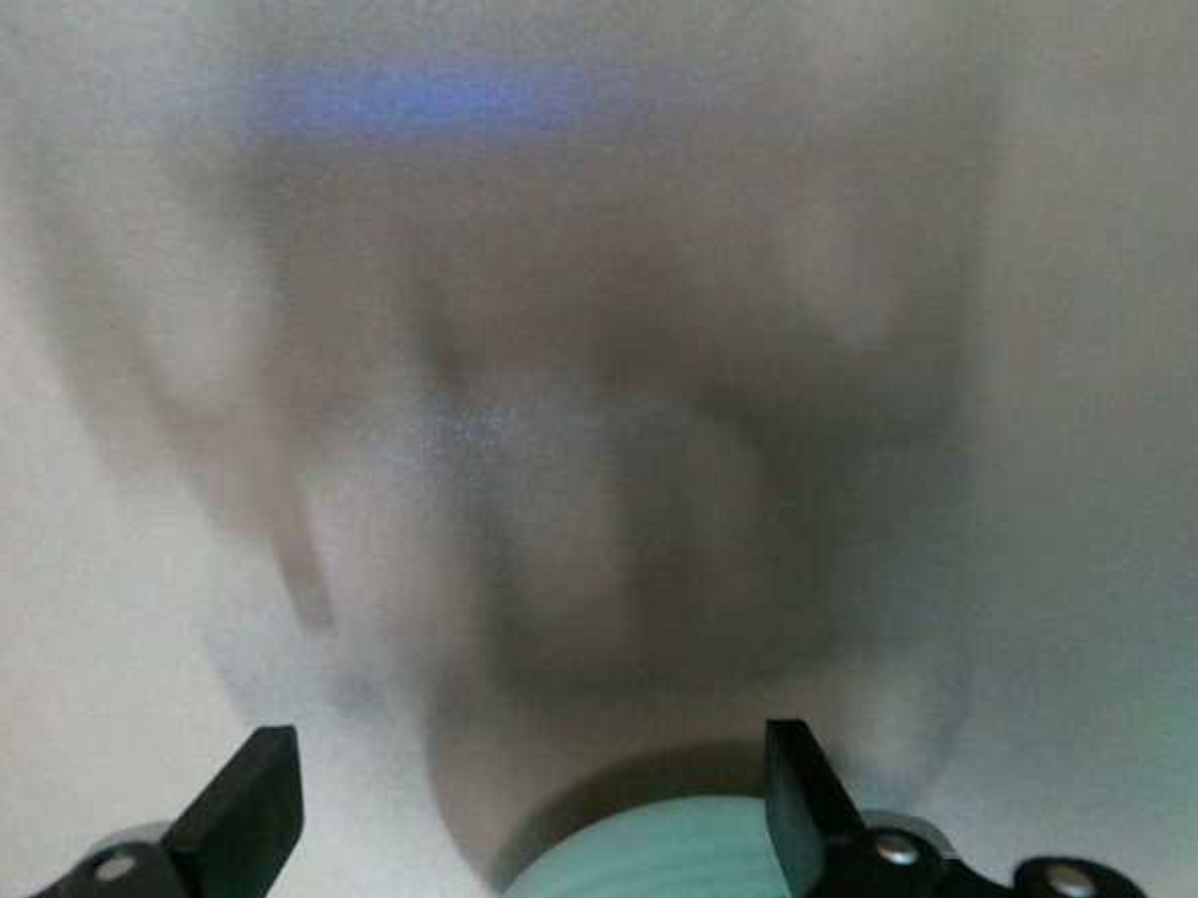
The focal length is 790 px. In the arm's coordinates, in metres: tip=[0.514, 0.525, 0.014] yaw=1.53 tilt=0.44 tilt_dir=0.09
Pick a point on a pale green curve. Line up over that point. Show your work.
Pale green curve: pixel (635, 882)
Going straight down, the gripper lands at: (535, 689)
Error right in the image ≈ 0.019 m
Error up in the image ≈ -0.032 m
Image right, in the arm's axes = (cos(yaw), sin(yaw)) = (cos(1.53), sin(1.53)) = (0.041, 0.999)
Image up, in the arm's axes = (-sin(yaw), cos(yaw)) = (-0.999, 0.041)
Move = error right × image right + error up × image up = 0.019 × (0.041, 0.999) + (-0.032) × (-0.999, 0.041) = (0.033, 0.018) m
New position = tip + move = (0.514, 0.525) + (0.033, 0.018) = (0.547, 0.543) m
Distance to move = √(0.033² + 0.018²) = 0.038 m
Lined up before the move (within 0.02 m)? 0.038 ≥ 0.02, so no
